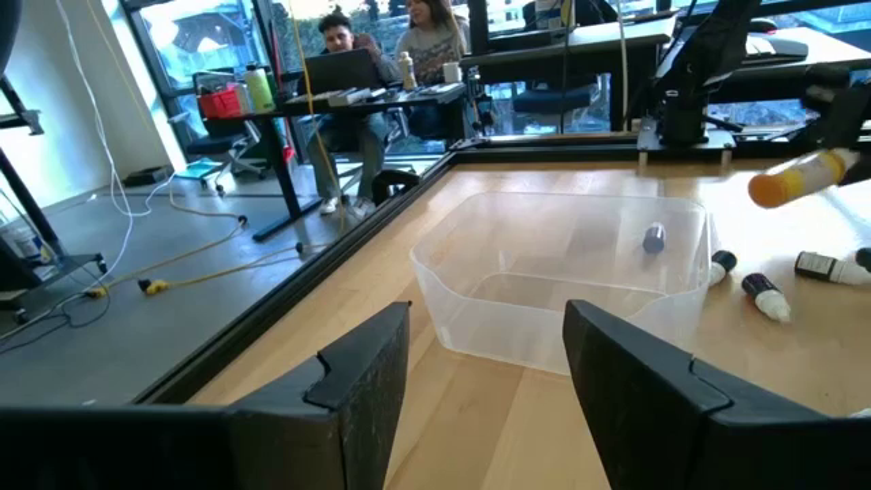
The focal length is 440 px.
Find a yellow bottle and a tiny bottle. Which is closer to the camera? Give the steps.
Yellow bottle: at (818, 172), depth ≈ 39.6 cm
Tiny bottle: at (769, 300), depth ≈ 32.2 cm
Depths: 32.2 < 39.6
Closer to the camera: tiny bottle
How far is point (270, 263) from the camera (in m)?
2.442
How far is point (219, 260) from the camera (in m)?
2.576
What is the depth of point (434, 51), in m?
2.252
